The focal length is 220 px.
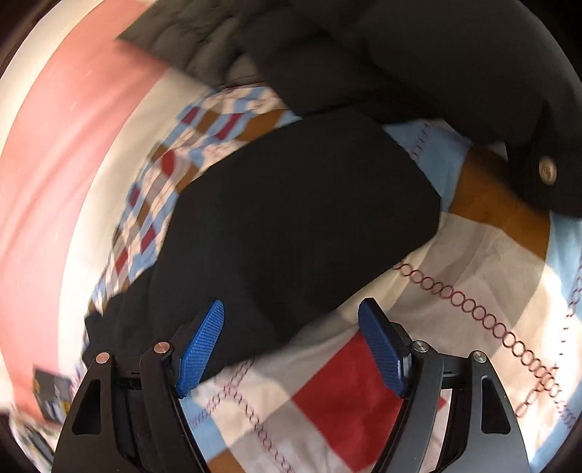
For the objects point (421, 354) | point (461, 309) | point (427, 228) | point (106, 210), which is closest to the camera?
point (421, 354)

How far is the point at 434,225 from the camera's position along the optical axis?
0.104 metres

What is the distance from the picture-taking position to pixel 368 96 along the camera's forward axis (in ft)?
0.497

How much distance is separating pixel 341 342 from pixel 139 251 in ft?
1.554

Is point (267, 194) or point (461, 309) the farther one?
point (267, 194)

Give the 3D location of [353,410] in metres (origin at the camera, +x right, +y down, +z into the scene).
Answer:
(0.036, 0.091, 0.096)

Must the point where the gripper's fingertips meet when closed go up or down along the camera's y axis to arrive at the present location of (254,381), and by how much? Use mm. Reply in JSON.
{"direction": "down", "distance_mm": 60}

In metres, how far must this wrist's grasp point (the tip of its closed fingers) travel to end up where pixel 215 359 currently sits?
0.066

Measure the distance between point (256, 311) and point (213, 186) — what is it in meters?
0.084

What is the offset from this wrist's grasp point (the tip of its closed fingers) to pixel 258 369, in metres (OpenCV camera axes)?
(-0.022, 0.050, 0.010)

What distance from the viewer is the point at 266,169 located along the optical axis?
12.5 cm

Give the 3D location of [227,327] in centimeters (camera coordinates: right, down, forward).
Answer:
(-3.6, 4.9, 12.4)

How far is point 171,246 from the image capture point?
5.94 inches

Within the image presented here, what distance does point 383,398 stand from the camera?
91mm

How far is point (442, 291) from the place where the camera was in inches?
3.74

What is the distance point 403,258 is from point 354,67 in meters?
0.159

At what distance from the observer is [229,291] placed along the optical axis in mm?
122

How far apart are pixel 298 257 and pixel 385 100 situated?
14.9 cm

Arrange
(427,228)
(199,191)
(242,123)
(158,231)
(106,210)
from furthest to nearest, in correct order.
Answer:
(106,210)
(158,231)
(242,123)
(199,191)
(427,228)

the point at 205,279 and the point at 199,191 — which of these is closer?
the point at 205,279

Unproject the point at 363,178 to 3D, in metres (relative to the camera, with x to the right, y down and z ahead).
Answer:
(0.039, -0.035, 0.109)

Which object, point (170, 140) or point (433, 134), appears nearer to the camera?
point (433, 134)

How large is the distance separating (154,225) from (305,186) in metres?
0.410

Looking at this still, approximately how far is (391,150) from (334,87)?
0.353 feet

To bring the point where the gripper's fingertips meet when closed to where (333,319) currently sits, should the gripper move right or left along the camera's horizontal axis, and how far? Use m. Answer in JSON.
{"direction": "right", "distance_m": 0.025}

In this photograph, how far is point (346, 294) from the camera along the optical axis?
0.379 ft

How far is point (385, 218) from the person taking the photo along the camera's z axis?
0.105m
